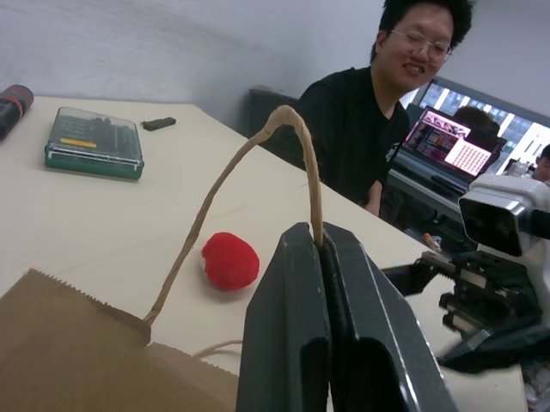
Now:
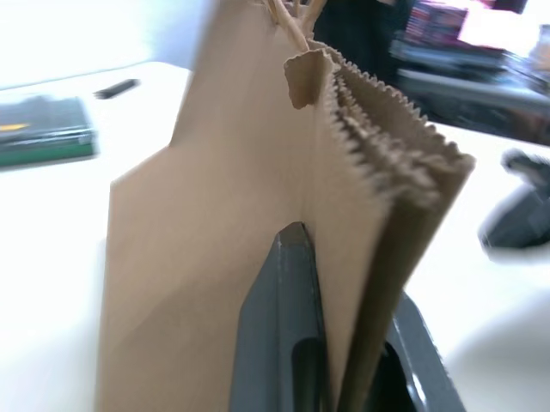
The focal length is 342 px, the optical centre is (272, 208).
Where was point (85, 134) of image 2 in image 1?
[139, 164]
